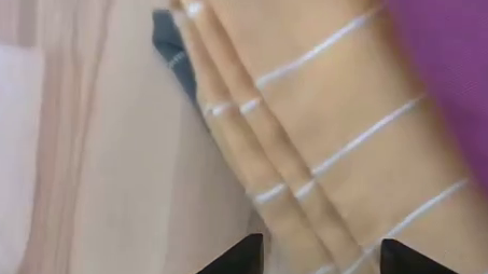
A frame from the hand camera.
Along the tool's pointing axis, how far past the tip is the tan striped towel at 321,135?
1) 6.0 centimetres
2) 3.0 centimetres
2
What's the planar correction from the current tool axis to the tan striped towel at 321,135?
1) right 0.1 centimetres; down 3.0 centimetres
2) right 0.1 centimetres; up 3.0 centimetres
2
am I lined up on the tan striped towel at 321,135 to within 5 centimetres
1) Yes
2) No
1
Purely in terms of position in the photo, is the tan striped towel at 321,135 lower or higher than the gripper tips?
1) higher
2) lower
1
